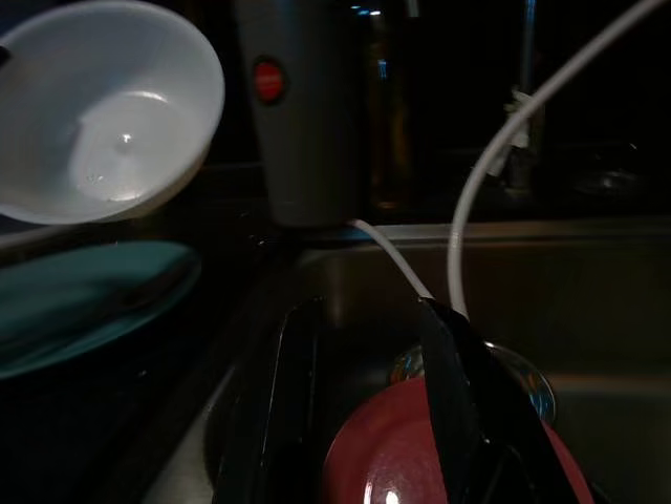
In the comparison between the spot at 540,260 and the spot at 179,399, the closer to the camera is the spot at 179,399.
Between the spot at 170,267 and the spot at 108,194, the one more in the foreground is the spot at 108,194.
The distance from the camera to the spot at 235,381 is 28.8 centimeters.
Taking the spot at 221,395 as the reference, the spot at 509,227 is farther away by 19.8 centimeters.
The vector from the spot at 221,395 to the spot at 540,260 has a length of 35.9 centimeters.
